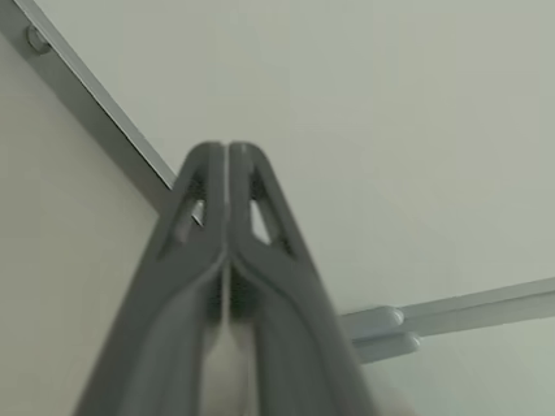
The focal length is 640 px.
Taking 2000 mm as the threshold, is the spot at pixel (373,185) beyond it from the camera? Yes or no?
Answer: no
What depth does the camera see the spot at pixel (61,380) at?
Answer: About 648 mm.
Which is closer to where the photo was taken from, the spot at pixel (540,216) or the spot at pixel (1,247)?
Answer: Going with the spot at pixel (1,247).
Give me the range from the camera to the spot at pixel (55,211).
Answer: Estimated at 694 mm.
